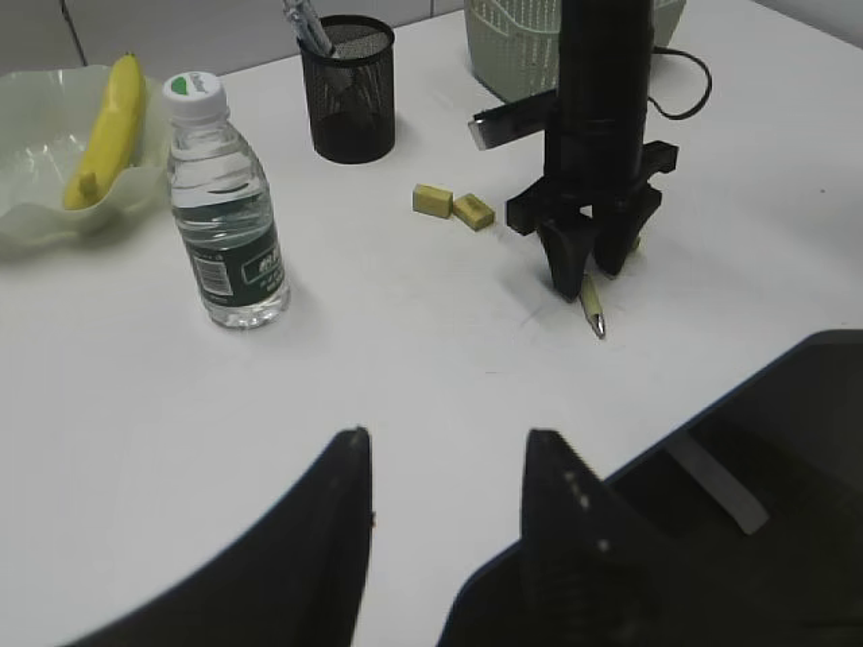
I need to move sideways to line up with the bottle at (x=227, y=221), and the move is 125 mm to the left.
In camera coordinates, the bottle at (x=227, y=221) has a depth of 393 mm.
